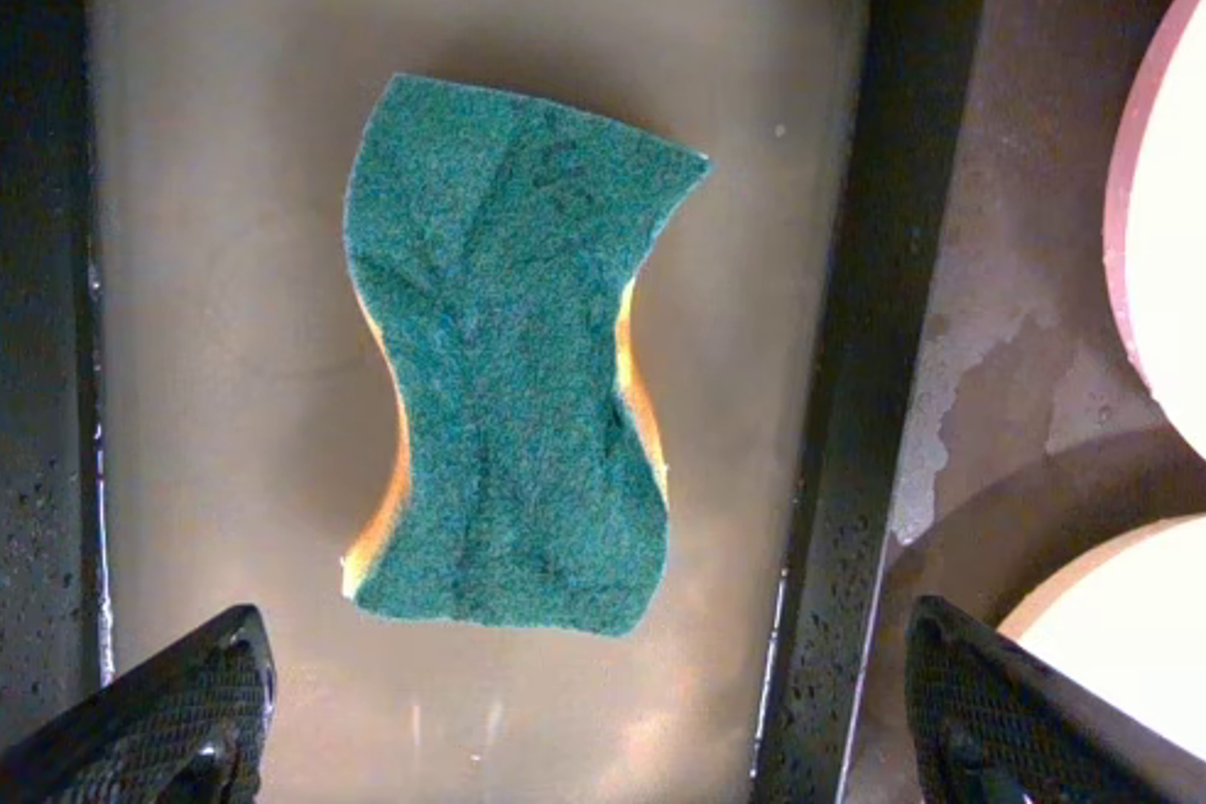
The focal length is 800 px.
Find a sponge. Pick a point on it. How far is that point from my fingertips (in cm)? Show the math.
Where the fingertips would meet: at (585, 646), depth ≈ 9.5 cm
Sponge: at (518, 194), depth ≈ 16.1 cm
Ahead = object depth - fingertip depth = 16.1 - 9.5 = 6.6 cm
Right of the fingertips ≈ -1.4 cm
Down from the fingertips ≈ -6.8 cm
Straight-line distance = √(ahead² + right² + down²) = √(6.6² + (-1.4)² + (-6.8)²) = 9.6 cm
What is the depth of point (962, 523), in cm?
22.5
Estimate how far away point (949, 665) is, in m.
0.083
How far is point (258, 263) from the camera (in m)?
0.185
